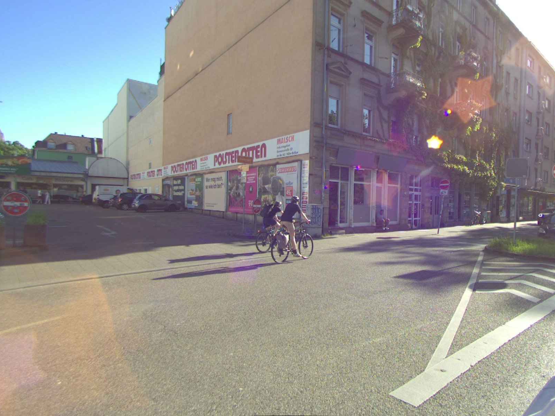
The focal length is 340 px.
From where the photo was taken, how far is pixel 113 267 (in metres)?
8.29

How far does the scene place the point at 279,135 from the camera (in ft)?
57.1

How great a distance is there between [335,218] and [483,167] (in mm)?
16815

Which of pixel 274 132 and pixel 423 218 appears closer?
pixel 274 132

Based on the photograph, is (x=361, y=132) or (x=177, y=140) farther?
(x=177, y=140)

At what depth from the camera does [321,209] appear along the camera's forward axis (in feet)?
50.1

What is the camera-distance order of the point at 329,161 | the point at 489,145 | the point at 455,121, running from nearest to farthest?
the point at 329,161 → the point at 455,121 → the point at 489,145

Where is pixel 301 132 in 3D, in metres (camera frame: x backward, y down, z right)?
(-15.89, -3.37, 1.11)

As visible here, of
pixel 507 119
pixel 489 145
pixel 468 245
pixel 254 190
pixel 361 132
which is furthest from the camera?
pixel 507 119

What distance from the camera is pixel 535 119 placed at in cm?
3622

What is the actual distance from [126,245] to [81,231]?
4.86 metres

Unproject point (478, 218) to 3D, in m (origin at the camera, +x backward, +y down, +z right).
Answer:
(-26.45, 0.79, 15.71)

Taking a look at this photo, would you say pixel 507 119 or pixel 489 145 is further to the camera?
pixel 507 119

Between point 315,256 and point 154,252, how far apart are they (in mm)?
4702

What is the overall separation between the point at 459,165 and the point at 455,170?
0.41 meters

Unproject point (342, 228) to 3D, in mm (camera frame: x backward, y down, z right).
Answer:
(-16692, 977, 3192)

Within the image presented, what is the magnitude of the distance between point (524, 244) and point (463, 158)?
15.4 metres

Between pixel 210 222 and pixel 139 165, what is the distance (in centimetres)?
3060

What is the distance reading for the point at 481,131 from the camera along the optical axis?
2714cm

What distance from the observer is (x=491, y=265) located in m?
8.78

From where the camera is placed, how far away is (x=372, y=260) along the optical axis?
9593 millimetres

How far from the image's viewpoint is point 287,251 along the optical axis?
31.4ft

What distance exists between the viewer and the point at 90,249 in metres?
10.2
